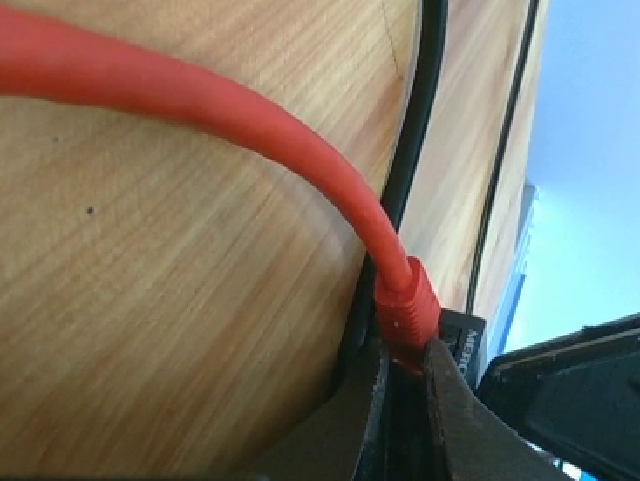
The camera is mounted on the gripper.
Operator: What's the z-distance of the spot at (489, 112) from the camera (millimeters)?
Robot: Close to 246 mm.
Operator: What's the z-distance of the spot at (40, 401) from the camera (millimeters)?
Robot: Close to 64 mm.
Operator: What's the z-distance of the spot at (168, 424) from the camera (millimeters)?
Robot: Close to 85 mm.
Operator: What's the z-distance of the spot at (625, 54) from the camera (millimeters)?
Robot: Close to 400 mm.
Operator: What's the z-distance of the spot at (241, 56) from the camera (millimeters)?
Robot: Close to 82 mm.
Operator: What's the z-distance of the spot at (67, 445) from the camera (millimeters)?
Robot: Close to 68 mm.
